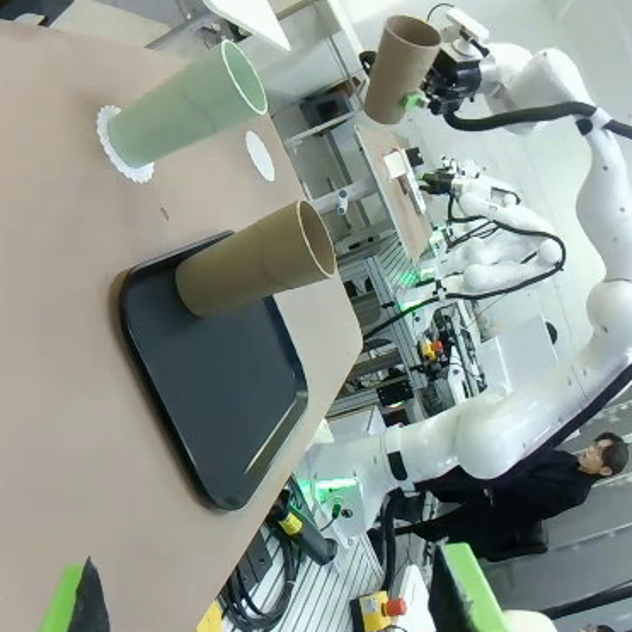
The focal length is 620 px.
The width across the tan cup at (281, 252) works out to 73 mm.
The physical length of the mint cup at (213, 94) comes to roughly 175 mm.
The estimate for the length of the tan cup at (281, 252) is 170 mm.
The distance between the lens and the mint cup at (213, 94) is 578 mm.
